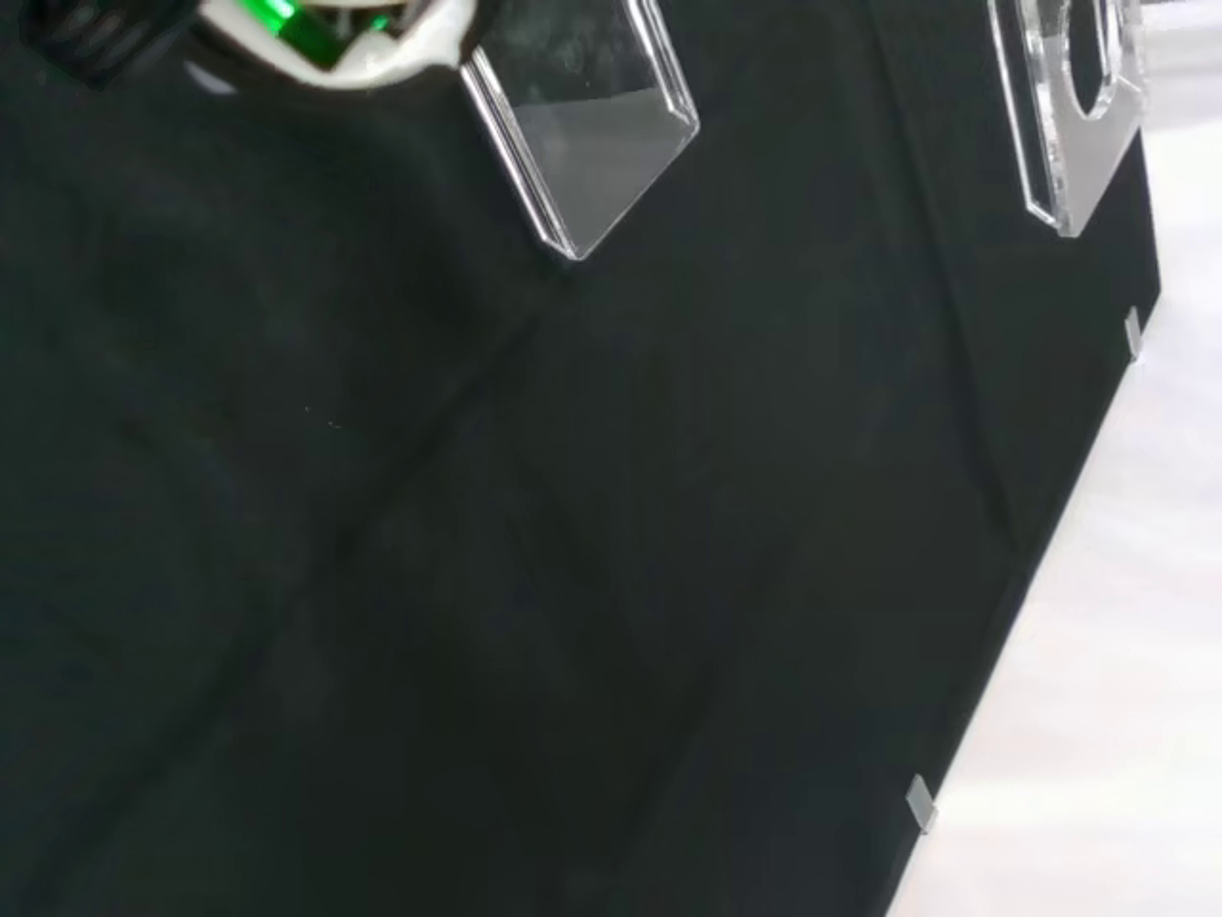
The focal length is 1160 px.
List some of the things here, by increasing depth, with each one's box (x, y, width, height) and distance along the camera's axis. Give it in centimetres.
- clear acrylic stand: [989, 0, 159, 237]; 31.8 cm
- clear acrylic stand: [462, 0, 237, 262]; 43.4 cm

